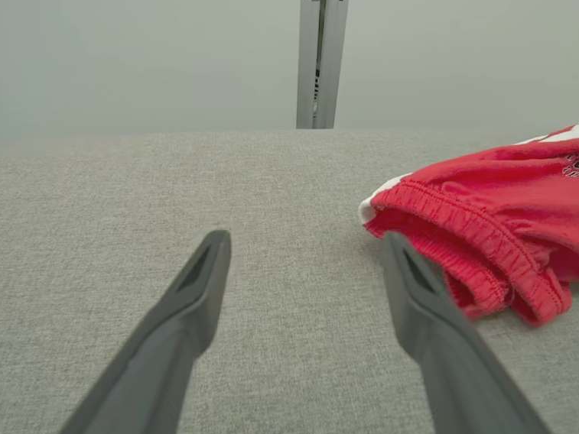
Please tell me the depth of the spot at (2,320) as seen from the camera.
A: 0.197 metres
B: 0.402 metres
A
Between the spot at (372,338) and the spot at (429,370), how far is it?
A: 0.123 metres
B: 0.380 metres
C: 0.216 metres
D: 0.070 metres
A
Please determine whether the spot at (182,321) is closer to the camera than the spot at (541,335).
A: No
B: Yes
B
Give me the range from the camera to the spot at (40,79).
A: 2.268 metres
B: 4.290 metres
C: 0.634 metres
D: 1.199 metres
C
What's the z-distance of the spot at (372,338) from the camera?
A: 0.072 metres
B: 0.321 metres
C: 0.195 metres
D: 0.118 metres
C
